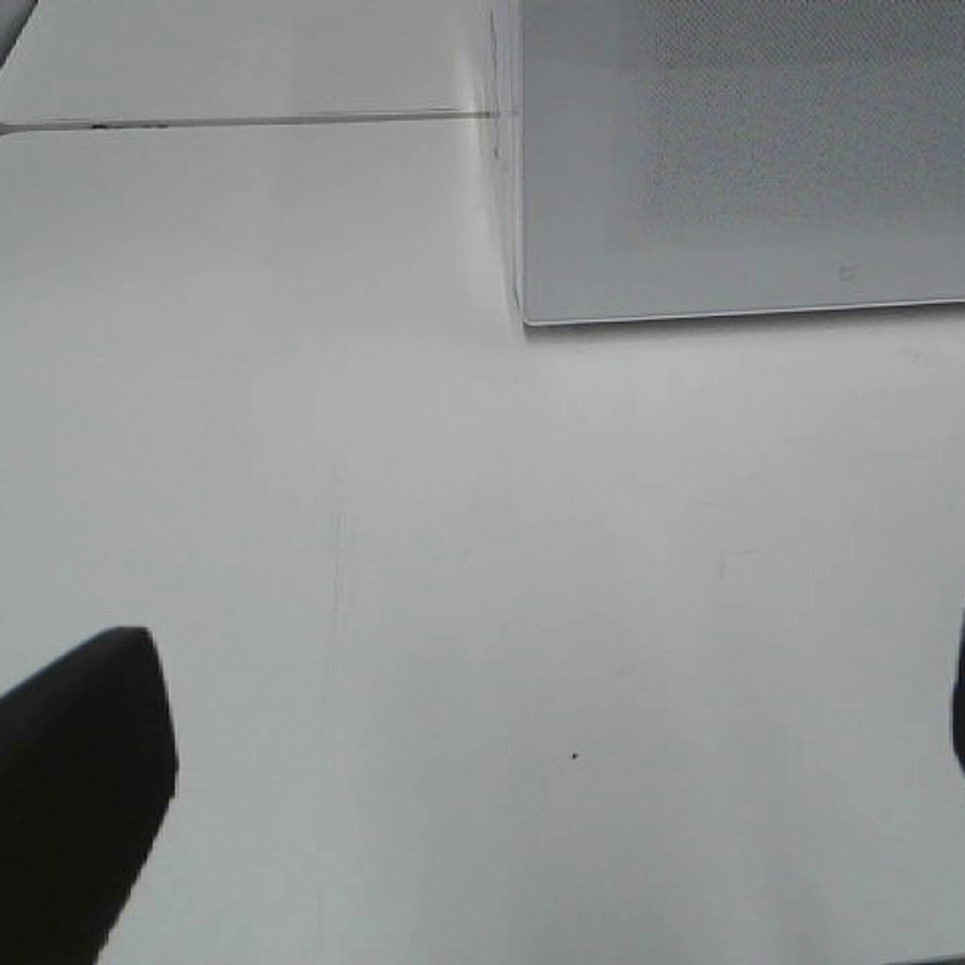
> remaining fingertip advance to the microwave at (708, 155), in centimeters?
37.9cm or so.
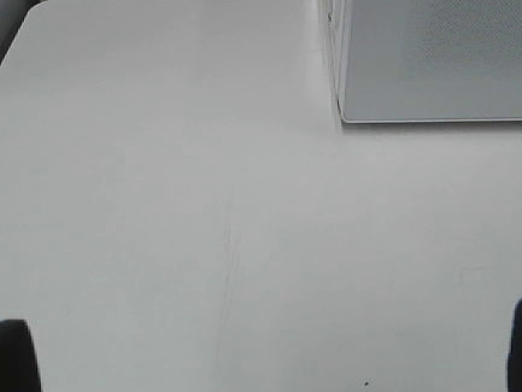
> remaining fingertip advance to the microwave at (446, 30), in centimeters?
37.5cm or so.
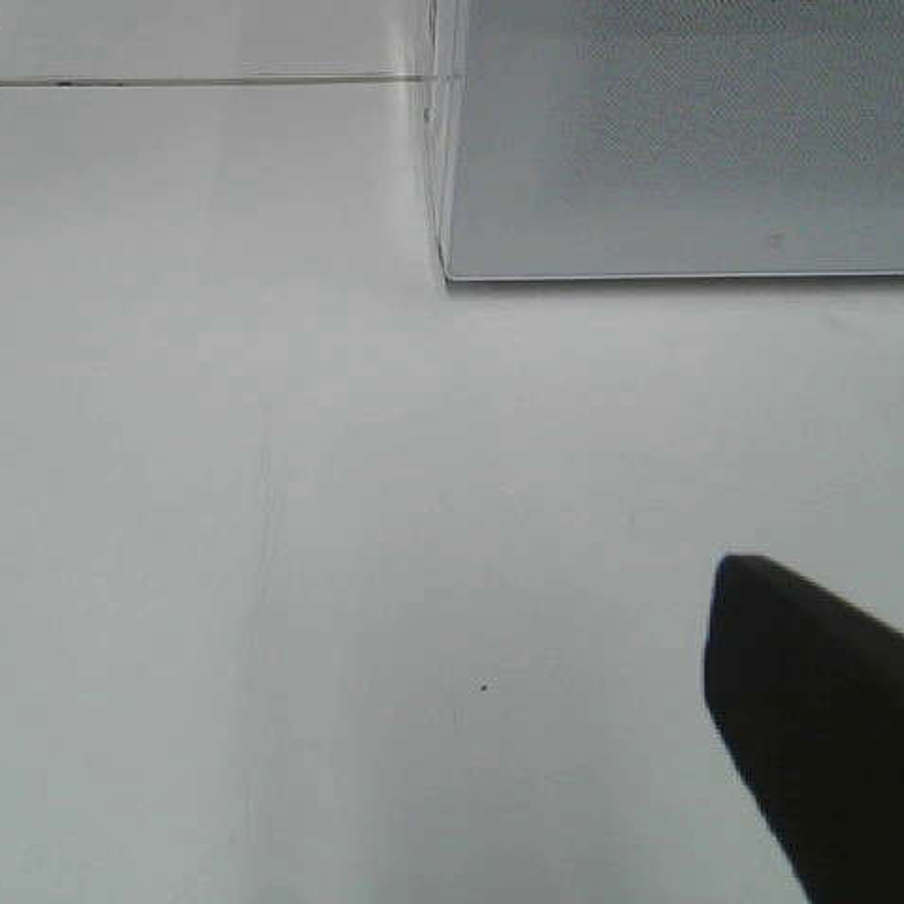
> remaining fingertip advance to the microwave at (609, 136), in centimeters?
37.6cm or so.
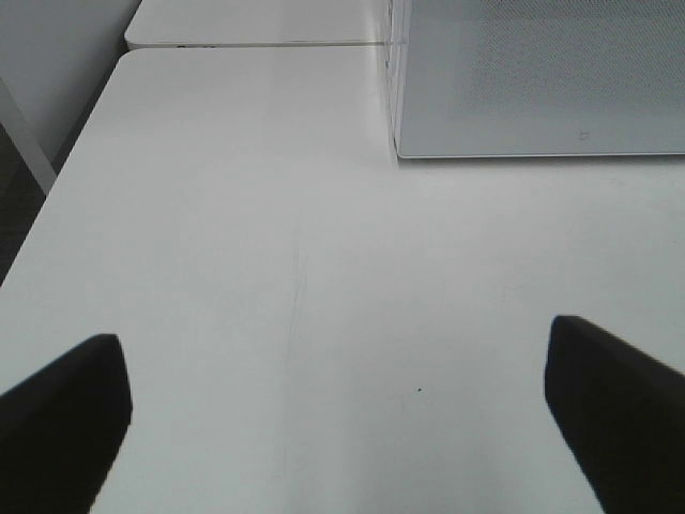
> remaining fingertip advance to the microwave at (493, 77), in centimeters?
36.7cm or so.
